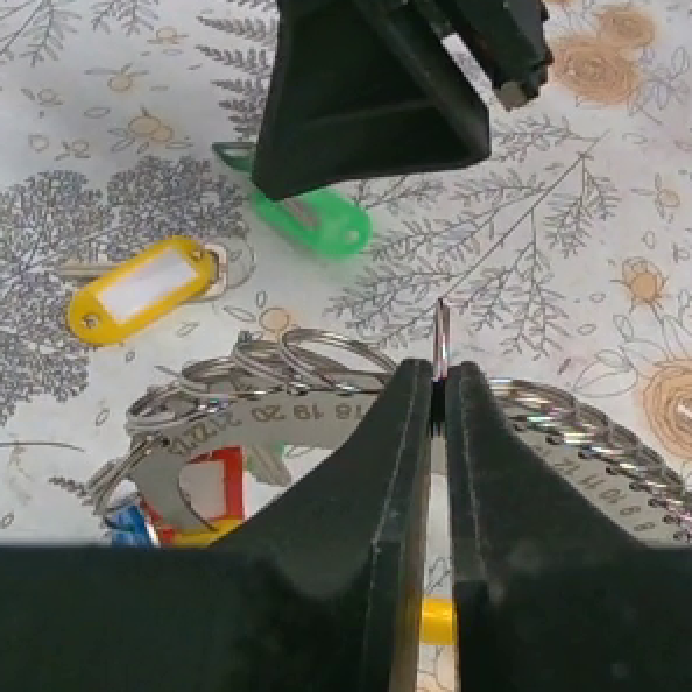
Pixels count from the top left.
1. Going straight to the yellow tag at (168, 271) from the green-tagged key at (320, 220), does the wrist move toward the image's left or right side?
Left
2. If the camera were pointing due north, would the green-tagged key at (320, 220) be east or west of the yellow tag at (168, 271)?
East
